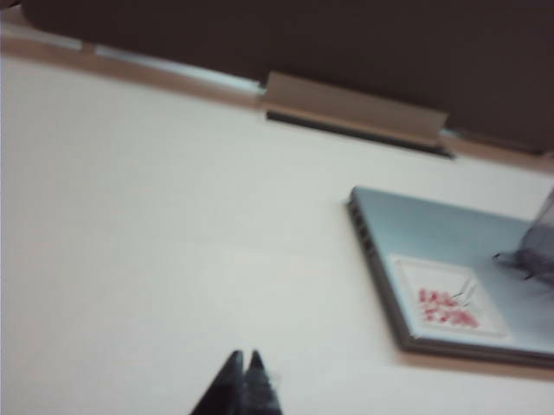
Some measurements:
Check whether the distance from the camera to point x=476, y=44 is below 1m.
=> yes
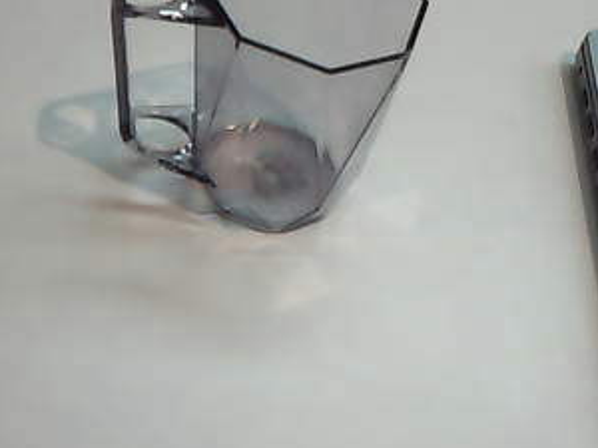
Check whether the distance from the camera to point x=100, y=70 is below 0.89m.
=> yes
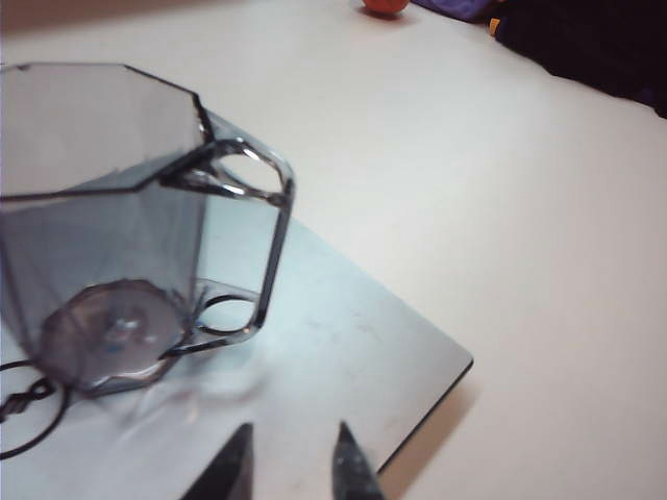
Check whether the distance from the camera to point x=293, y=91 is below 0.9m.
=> yes
